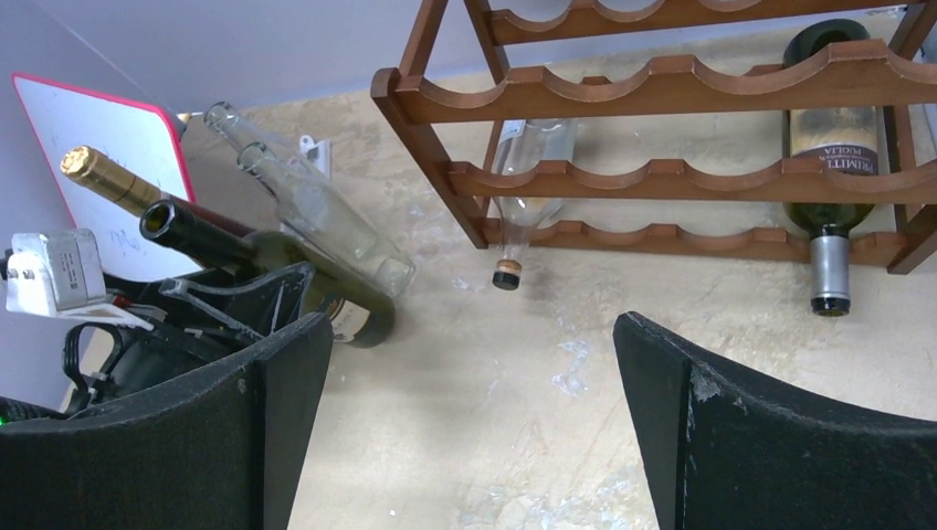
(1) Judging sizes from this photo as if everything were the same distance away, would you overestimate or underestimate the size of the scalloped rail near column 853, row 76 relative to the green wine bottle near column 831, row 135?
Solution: Overestimate.
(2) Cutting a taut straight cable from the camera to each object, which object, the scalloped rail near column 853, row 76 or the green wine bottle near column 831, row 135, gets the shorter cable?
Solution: The scalloped rail.
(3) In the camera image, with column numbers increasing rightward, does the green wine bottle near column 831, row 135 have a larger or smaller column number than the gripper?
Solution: Larger.
